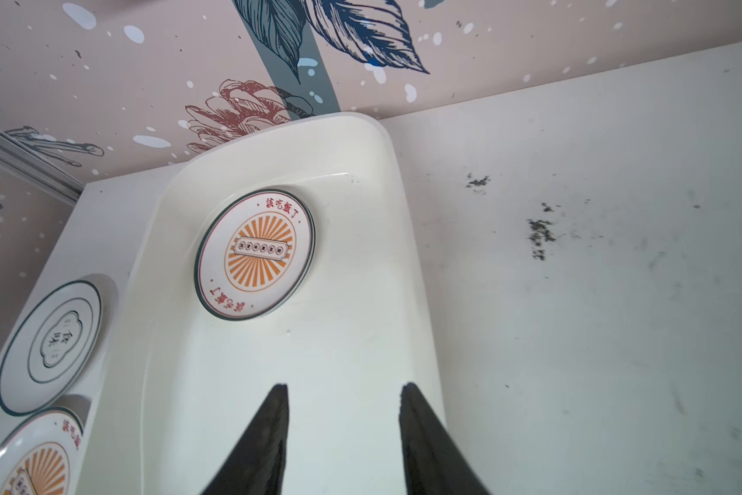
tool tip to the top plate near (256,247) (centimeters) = 34.0
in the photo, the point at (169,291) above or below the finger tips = above
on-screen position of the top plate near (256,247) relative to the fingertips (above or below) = above
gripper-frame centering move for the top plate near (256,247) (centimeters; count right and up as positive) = -11.7, -11.9
